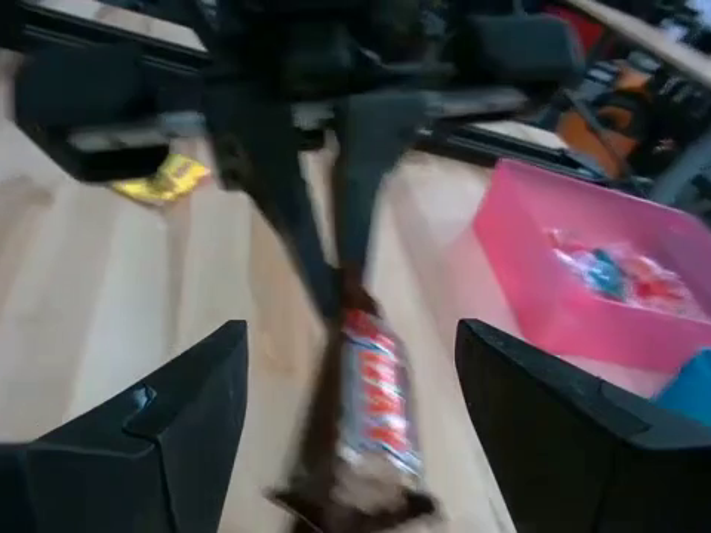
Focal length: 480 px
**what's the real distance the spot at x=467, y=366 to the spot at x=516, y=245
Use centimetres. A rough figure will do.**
~34 cm

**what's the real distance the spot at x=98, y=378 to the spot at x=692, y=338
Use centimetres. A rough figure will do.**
~42 cm

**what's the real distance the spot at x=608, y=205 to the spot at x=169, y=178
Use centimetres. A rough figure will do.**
~44 cm

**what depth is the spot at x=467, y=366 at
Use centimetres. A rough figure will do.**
~11 cm

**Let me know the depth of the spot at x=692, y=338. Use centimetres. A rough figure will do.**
~39 cm

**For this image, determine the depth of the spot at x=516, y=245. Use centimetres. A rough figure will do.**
~42 cm

